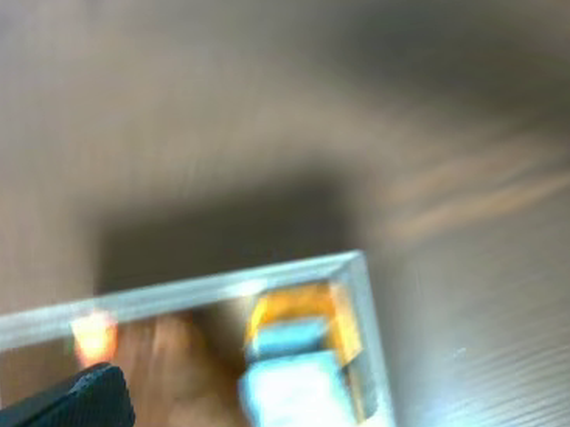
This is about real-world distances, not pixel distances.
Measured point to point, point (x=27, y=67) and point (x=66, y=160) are 7.5 cm apart.
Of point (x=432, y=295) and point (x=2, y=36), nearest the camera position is point (x=432, y=295).
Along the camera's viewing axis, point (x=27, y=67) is 38.9 cm out.
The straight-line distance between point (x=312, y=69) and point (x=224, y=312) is 17.2 cm.
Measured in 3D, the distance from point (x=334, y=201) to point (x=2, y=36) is 26.9 cm.
